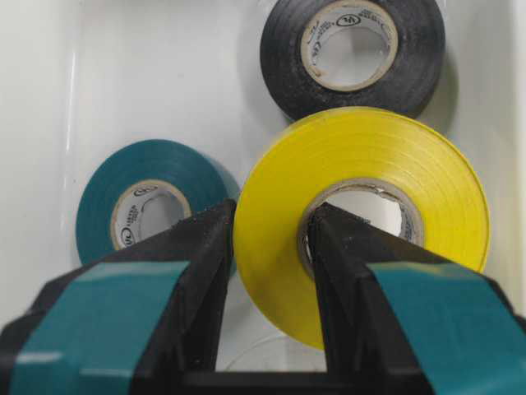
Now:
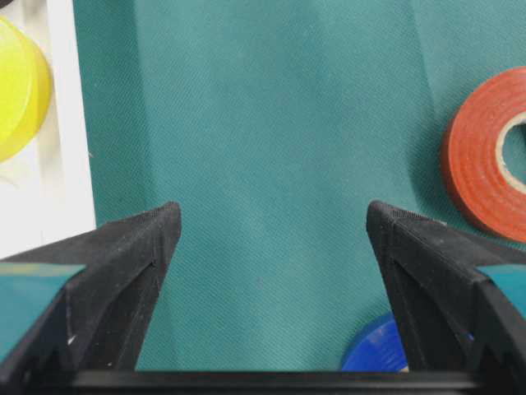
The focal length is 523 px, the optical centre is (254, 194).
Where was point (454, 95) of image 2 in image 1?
out of view
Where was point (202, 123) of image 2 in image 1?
out of view
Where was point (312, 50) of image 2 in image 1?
out of view
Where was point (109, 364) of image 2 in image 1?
on the gripper
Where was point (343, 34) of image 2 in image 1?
out of view
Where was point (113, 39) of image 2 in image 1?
out of view
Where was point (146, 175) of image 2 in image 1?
out of view
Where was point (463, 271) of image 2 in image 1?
on the gripper
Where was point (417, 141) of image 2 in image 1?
out of view
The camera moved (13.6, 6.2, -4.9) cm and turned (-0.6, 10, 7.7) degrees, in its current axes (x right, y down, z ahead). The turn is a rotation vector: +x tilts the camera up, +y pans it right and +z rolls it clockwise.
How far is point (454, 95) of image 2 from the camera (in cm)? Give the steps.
Match in image 1: out of view, so can't triangulate
Depth ≈ 23.6 cm
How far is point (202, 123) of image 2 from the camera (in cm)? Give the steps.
Match in image 1: out of view, so can't triangulate
Depth ≈ 24.8 cm
